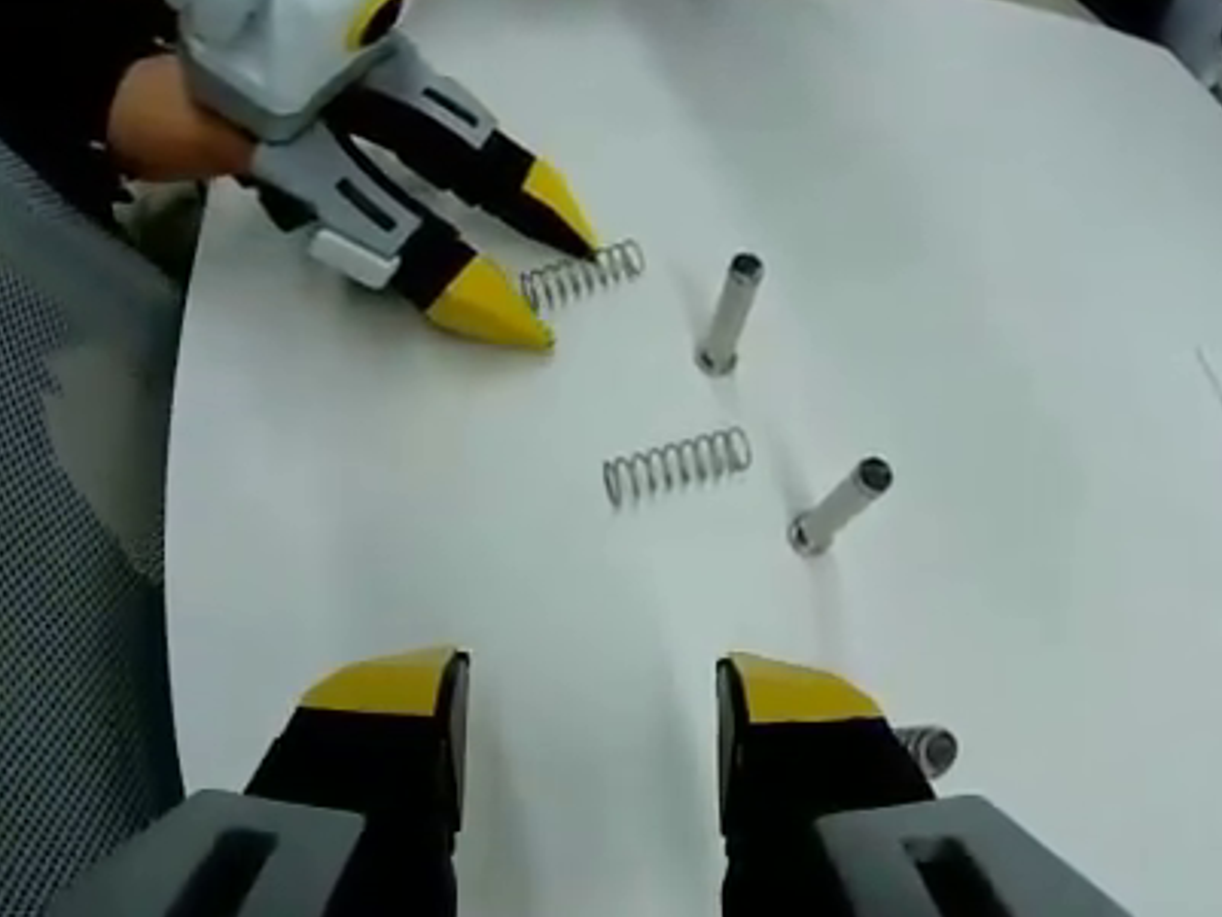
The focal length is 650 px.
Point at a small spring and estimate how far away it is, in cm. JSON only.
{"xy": [708, 458], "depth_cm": 23.7}
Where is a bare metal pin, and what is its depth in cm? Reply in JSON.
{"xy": [742, 284], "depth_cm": 21.2}
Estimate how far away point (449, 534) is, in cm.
22.1
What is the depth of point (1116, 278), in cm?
30.0
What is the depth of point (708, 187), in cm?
31.5
